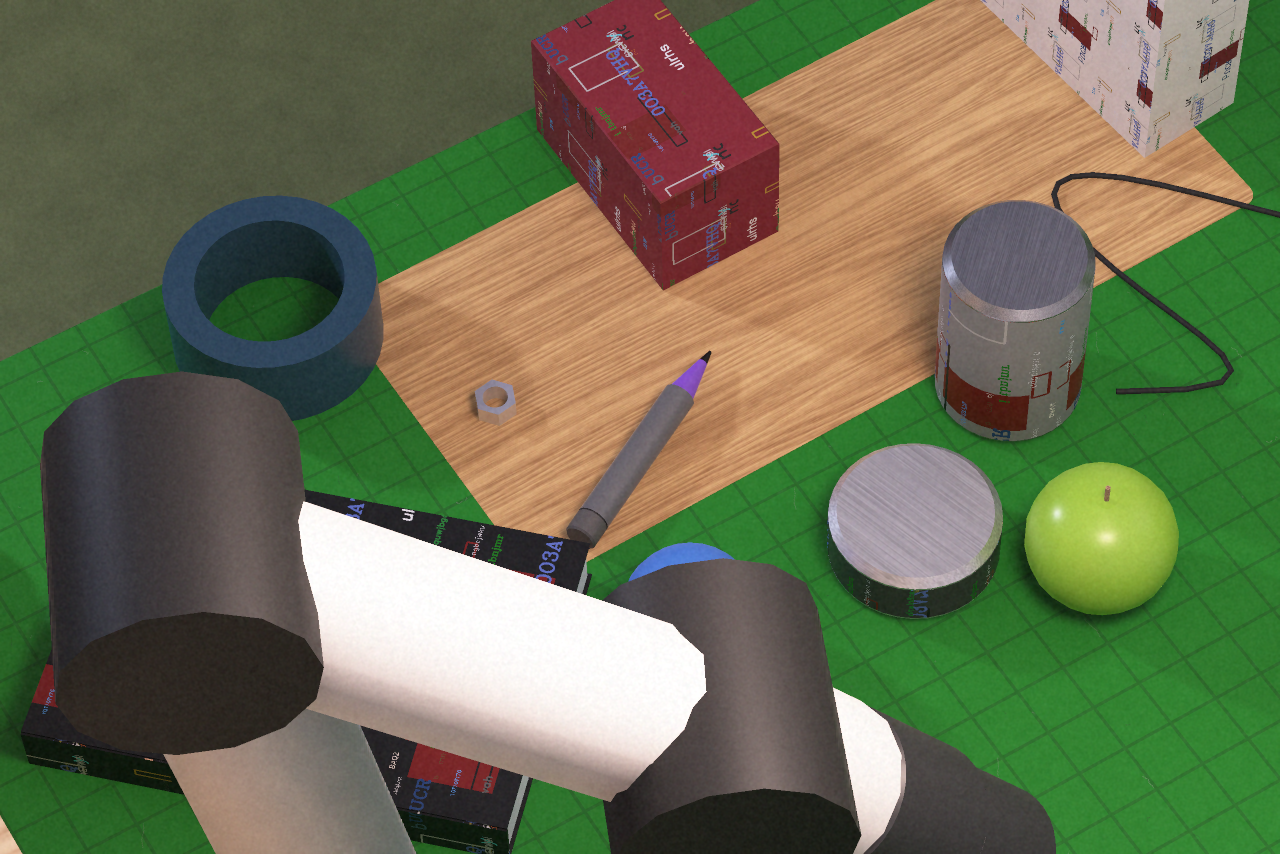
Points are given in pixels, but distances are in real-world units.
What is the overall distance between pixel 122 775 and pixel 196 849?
5.2 cm

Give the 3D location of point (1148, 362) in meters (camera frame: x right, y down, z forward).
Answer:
(0.258, -0.033, 2.048)

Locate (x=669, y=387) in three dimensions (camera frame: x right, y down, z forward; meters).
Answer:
(0.015, -0.020, 2.026)

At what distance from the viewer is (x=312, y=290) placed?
6.844ft

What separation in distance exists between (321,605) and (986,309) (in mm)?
667

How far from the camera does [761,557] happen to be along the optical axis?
1.986 m

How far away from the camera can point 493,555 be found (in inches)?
77.03

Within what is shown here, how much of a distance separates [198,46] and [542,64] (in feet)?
4.318

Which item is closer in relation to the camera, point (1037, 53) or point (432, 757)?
point (432, 757)

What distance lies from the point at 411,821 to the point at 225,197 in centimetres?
144.4

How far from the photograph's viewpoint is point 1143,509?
1920 mm

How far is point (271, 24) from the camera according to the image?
11.041 ft

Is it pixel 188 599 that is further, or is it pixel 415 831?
pixel 415 831

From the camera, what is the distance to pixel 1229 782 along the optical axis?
6.262 ft

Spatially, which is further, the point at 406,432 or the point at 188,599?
the point at 406,432

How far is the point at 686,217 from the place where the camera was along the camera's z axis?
2041 millimetres

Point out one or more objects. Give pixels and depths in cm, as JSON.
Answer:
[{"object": "box", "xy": [656, 137], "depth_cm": 204.3}]

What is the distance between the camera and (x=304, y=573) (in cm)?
133.2
